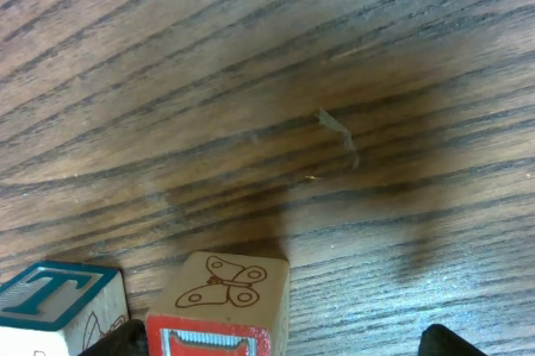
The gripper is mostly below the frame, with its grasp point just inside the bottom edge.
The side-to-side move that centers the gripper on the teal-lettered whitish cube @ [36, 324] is 65 mm to the left.
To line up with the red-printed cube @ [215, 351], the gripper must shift left.
